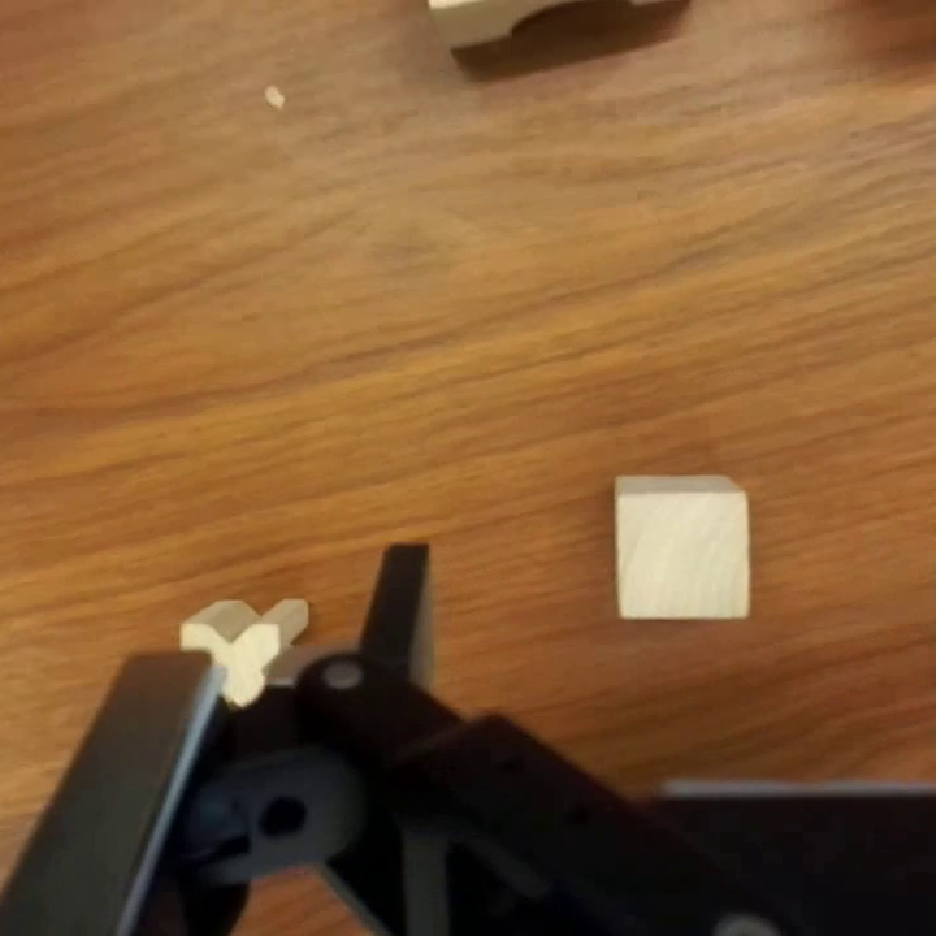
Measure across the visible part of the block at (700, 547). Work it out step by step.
Real span ≈ 2.9 cm
Edge pixels: (616, 547), (748, 547)
Span in pixels = 748 − 616 = 132 px
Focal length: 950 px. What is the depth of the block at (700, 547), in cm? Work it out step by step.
Depth = focal length × real span / span in pixels = 950 × 2.9 / 132 = 20.9 cm
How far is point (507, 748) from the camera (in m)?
0.094
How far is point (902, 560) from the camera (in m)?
0.234
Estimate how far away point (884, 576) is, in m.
0.234
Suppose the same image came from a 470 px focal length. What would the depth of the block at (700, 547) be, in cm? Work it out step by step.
Depth = focal length × real span / span in pixels = 470 × 2.9 / 132 = 10.3 cm
